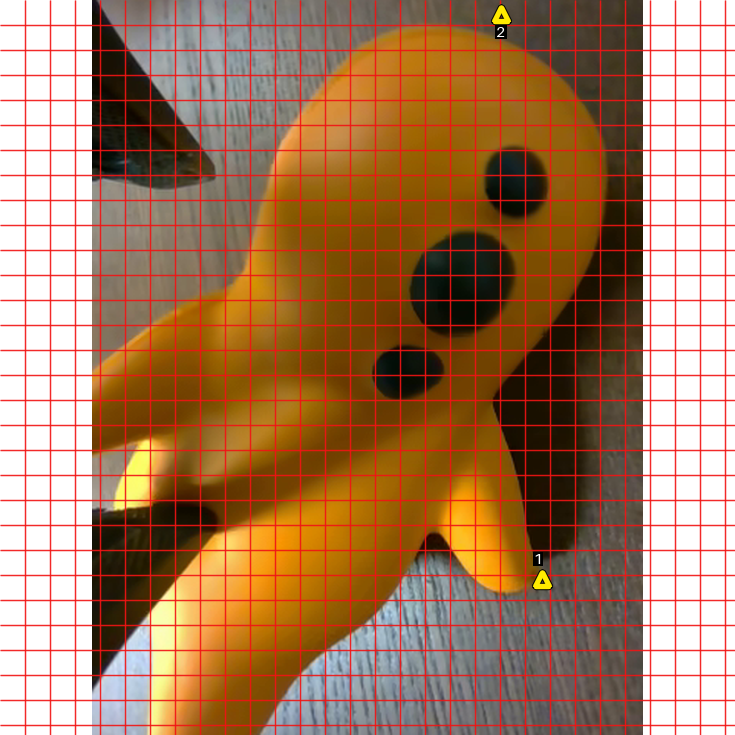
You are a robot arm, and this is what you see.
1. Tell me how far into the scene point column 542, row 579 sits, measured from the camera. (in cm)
around 11.5 centimetres
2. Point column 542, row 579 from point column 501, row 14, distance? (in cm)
around 13.6 centimetres
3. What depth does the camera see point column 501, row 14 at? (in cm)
around 11.7 centimetres
